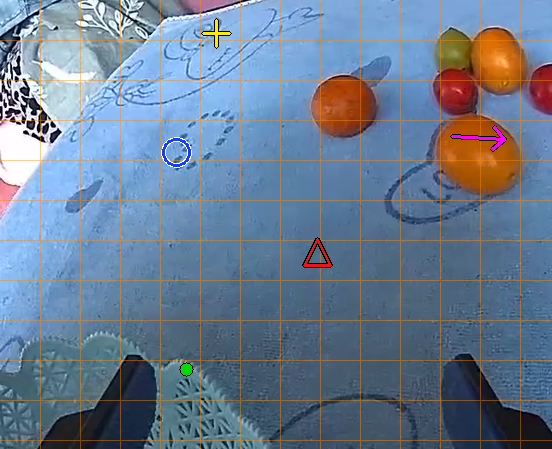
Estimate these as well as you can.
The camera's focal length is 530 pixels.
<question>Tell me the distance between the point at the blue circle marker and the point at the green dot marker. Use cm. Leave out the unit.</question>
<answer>24.6</answer>
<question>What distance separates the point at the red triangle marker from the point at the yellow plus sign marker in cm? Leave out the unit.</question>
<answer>35.9</answer>
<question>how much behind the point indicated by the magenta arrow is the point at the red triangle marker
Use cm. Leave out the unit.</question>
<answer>3.6</answer>
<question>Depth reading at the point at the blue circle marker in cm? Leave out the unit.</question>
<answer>38.9</answer>
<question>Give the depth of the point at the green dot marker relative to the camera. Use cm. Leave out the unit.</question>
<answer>16.9</answer>
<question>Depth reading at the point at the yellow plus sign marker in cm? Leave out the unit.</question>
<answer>53.6</answer>
